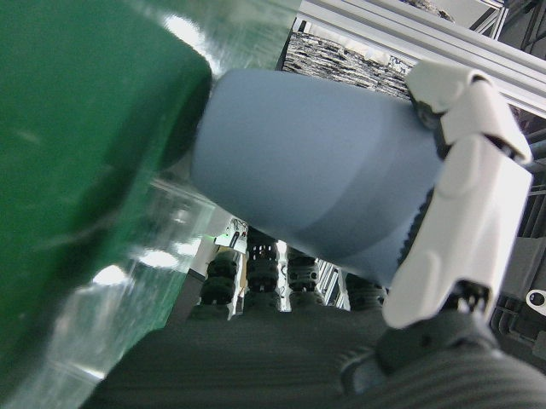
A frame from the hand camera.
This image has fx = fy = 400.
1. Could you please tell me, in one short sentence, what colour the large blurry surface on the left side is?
The large blurry surface on the left is green.
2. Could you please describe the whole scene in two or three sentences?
A robotic hand with a jointed white finger is up against a smooth, rounded, pale blue-grey object that looks like a cup. A large, blurry green surface fills the left side, with shiny, see-through material beside it. Behind them are black ribbed parts and pale rails in what looks like a workshop or lab.
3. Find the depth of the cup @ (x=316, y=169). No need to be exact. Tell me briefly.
Roughly 198 mm from the viewpoint.
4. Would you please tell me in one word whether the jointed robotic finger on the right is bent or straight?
Bent
